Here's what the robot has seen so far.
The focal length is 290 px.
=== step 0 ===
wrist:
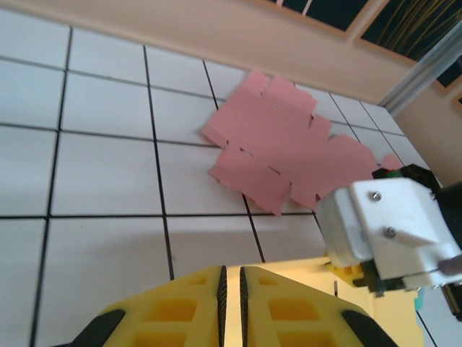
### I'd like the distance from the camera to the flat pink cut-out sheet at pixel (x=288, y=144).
about 44.3 centimeters

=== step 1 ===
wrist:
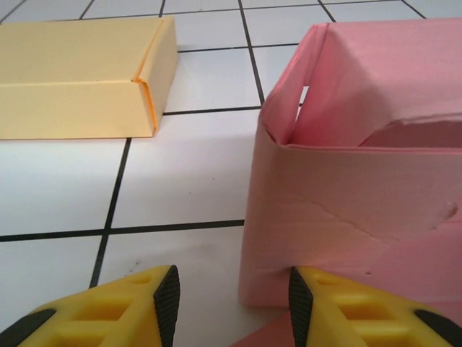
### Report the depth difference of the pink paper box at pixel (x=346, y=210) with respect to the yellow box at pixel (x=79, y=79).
about -10.3 centimeters

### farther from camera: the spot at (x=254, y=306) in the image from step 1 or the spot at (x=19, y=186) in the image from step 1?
the spot at (x=19, y=186) in the image from step 1

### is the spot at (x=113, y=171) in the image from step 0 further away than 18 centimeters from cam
yes

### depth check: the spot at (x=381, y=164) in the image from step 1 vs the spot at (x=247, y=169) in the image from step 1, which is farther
the spot at (x=247, y=169) in the image from step 1

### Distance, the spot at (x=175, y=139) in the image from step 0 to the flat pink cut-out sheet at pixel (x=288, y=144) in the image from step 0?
about 18.2 centimeters

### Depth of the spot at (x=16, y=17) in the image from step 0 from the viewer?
about 36.4 centimeters

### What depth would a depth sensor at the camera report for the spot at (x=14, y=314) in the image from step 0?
about 19.4 centimeters

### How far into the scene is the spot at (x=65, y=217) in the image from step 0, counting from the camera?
about 24.5 centimeters

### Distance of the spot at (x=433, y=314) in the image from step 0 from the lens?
about 35.8 centimeters

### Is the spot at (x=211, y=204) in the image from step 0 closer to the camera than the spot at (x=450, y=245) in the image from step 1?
no

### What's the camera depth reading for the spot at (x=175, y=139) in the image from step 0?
about 35.3 centimeters

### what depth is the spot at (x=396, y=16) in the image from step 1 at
about 31.9 centimeters

